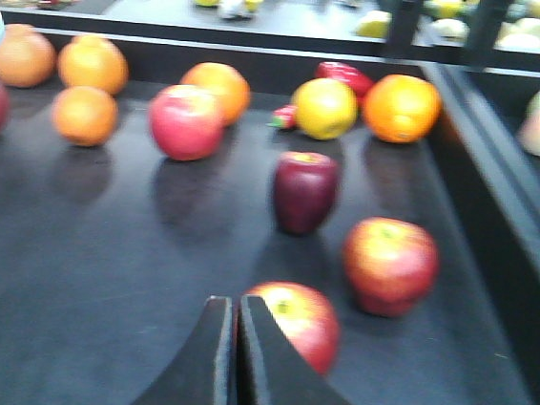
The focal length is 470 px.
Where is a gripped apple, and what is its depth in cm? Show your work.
Location: (390, 255)
Endpoints: (390, 219), (390, 316)
Span in the image = 316 - 219 = 97 px
True span: about 8.3 cm
Distance from the camera = focal length * true span / span in the image = 470 * 8.3 / 97 = 40.2 cm
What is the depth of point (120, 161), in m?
0.624
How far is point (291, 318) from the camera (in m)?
0.315
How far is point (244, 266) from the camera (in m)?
0.468
